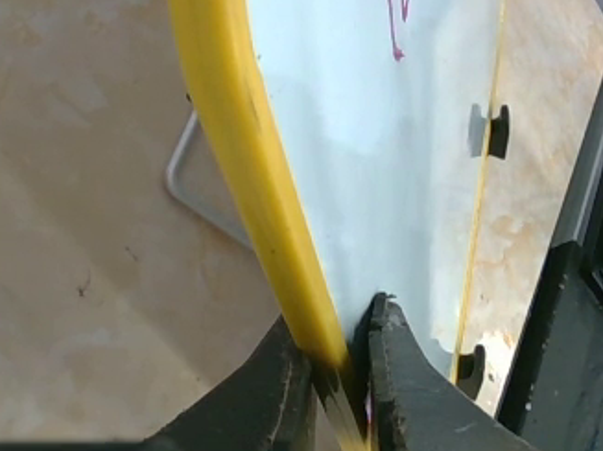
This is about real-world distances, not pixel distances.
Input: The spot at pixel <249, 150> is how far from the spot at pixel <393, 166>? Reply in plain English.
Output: Going straight from the spot at pixel <393, 166> to the spot at pixel <249, 150> covers 7.6 centimeters.
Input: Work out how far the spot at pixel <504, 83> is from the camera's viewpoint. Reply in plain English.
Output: The distance between the lens and the spot at pixel <504, 83> is 49.4 centimeters.
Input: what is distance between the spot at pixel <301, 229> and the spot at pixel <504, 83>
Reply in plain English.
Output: The distance from the spot at pixel <301, 229> to the spot at pixel <504, 83> is 43.7 centimeters.
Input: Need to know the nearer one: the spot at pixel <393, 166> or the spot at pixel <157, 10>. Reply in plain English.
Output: Of the spot at pixel <393, 166> and the spot at pixel <157, 10>, the one in front from the camera's view is the spot at pixel <393, 166>.
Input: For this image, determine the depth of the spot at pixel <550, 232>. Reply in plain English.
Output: The range from the camera to the spot at pixel <550, 232> is 47.5 centimeters.
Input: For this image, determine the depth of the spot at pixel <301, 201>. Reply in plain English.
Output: Along the camera's viewing axis, the spot at pixel <301, 201> is 9.4 centimeters out.
